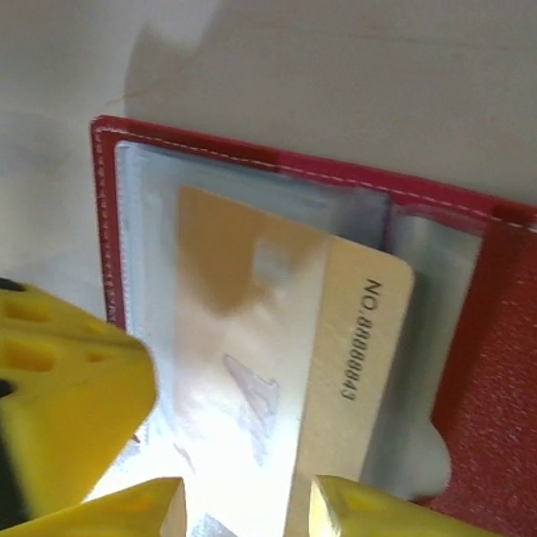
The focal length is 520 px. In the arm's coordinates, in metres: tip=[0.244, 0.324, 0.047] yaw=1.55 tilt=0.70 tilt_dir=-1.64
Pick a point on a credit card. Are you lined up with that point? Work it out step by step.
Credit card: pixel (257, 356)
Going straight down, the gripper lands at: (326, 434)
Offset right in the image ≈ -0.019 m
Offset up in the image ≈ 0.013 m
Image right, in the arm's axes = (cos(yaw), sin(yaw)) = (cos(1.55), sin(1.55)) = (0.021, 1.000)
Image up, in the arm's axes = (-sin(yaw), cos(yaw)) = (-1.000, 0.021)
Move = offset right * image right + offset up * image up = -0.019 * (0.021, 1.000) + 0.013 * (-1.000, 0.021) = (-0.013, -0.019) m
New position = tip + move = (0.244, 0.324) + (-0.013, -0.019) = (0.231, 0.305) m
Length of the move = sqrt((-0.013)^2 + (-0.019)^2) = 0.023 m
Lined up (within 0.02 m)? 0.023 >= 0.02, so no
